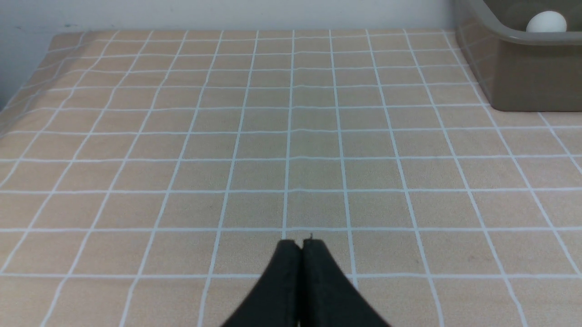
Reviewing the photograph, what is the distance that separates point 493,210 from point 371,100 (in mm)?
156

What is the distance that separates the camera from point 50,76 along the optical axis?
0.449 m

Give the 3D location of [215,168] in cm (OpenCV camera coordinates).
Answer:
(-6.4, 0.0, 33.7)

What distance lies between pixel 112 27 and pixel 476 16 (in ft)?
1.430

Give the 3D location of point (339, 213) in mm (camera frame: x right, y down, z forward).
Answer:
(34, 32, 299)

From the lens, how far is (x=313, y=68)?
0.451 metres

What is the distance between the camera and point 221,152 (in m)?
0.352

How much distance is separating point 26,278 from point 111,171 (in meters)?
0.102

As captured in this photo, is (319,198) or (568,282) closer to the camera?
(568,282)

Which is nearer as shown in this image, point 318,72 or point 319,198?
point 319,198

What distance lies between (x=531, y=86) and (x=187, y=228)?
1.034ft

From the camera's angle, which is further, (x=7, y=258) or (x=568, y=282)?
(x=7, y=258)

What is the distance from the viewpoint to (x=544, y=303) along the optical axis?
9.58 inches

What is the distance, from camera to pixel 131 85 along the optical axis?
0.433m

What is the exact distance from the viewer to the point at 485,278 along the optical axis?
0.840 ft

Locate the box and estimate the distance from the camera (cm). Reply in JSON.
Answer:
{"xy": [522, 72], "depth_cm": 34.7}

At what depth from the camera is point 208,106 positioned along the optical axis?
402mm

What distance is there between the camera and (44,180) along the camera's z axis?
330 mm
